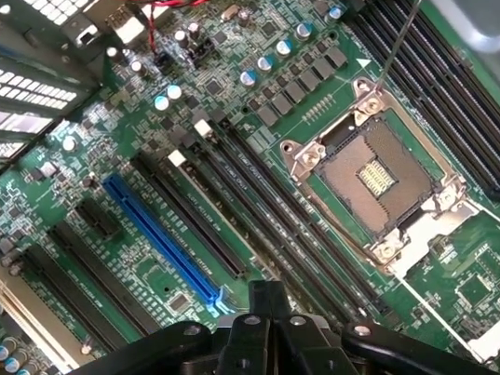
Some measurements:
(1) Does the CPU socket have a width larger than 6in? Answer yes or no.
Solution: no
(2) Can you tell how far the CPU socket is from the camera? Reply in plain English.
Solution: It's roughly 8.4in from the lens.
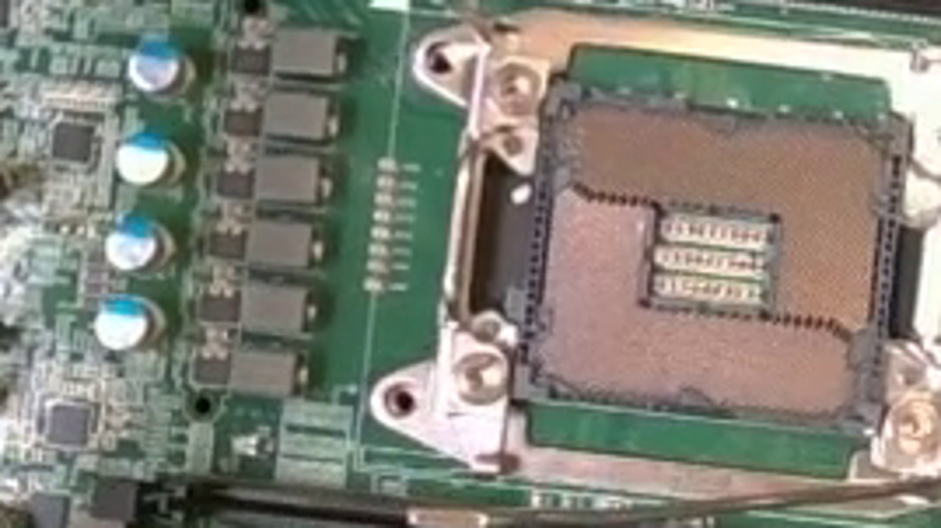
(3) Can you tell how far the CPU socket is from the camera? Reply in plain English.
Solution: It's roughly 8.8in from the lens.
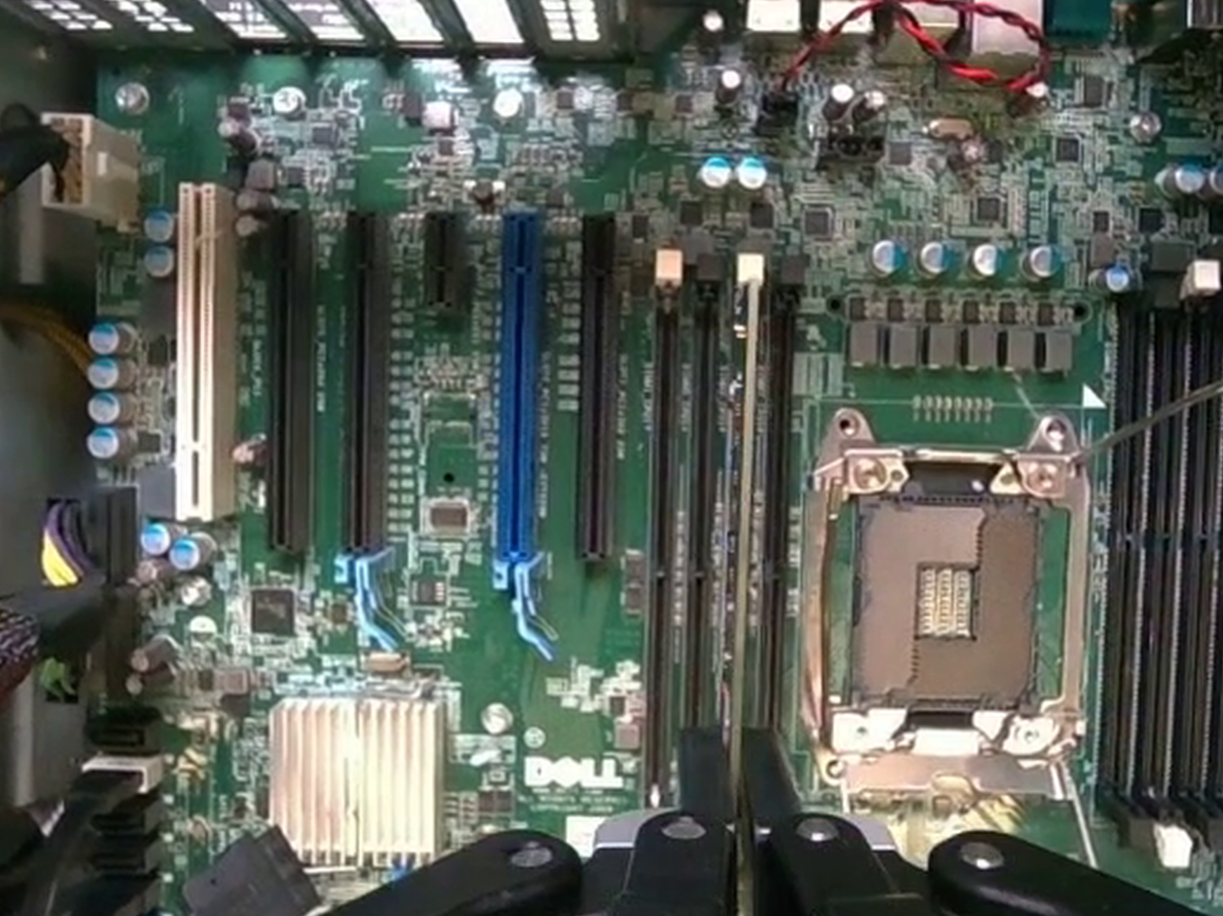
(4) Can you tell how far the CPU socket is from the camera? Reply in plain English.
Solution: It's roughly 9.9in from the lens.
